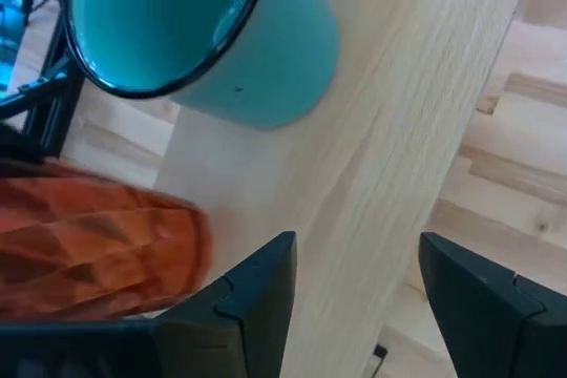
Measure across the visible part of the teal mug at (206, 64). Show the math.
Physical size ≈ 12.8 cm
Opposite edges: (79, 64), (336, 64)
Apparent size = 336 - 79 = 257 px
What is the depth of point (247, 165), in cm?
23.2
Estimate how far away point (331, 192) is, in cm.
20.9
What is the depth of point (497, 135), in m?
0.312
